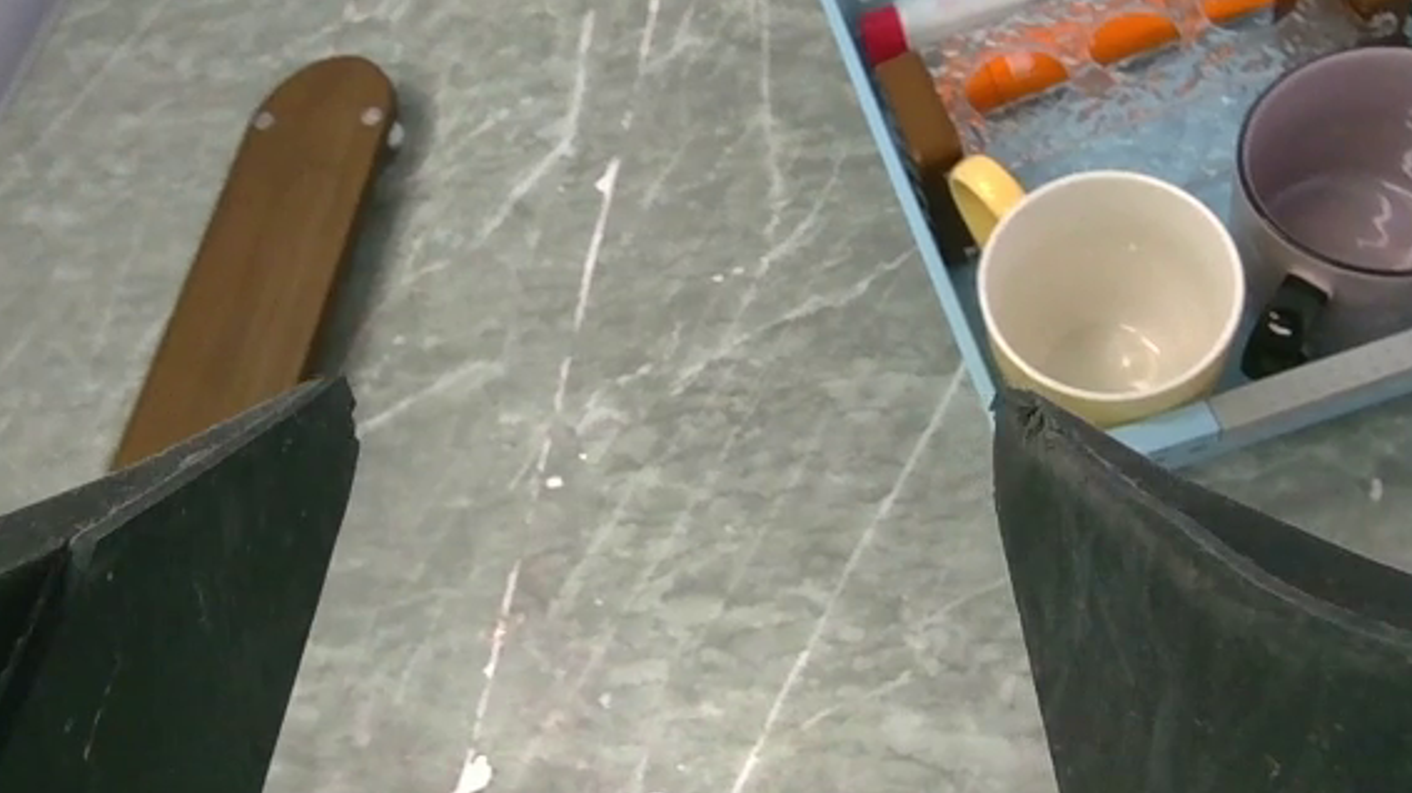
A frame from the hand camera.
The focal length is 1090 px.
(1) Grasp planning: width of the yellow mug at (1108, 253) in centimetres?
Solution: ~8.0 cm
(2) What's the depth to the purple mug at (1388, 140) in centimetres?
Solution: ~39.4 cm
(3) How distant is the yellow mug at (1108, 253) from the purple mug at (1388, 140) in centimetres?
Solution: ~12.1 cm
